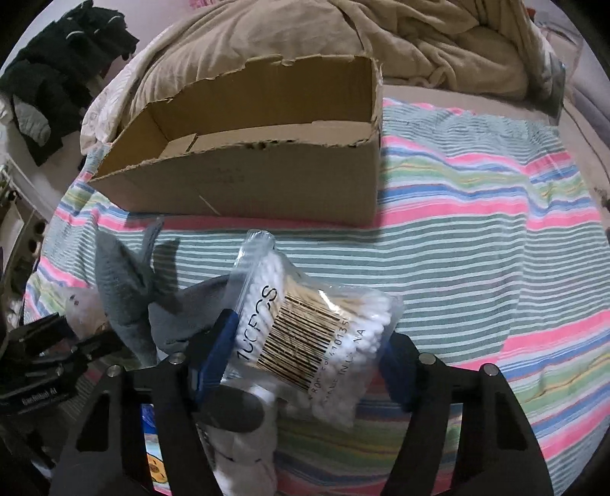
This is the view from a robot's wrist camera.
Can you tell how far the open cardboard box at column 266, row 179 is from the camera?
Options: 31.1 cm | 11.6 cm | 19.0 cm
11.6 cm
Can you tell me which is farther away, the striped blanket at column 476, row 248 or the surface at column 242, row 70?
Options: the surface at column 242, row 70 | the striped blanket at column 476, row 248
the surface at column 242, row 70
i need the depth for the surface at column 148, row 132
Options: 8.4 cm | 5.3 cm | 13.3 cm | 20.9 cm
20.9 cm
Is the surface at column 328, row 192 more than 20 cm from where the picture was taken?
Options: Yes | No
No
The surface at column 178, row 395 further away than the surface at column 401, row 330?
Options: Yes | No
No
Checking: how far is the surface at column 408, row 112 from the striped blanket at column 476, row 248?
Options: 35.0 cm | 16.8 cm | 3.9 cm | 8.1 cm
16.8 cm
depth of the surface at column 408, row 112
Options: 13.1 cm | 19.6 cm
19.6 cm
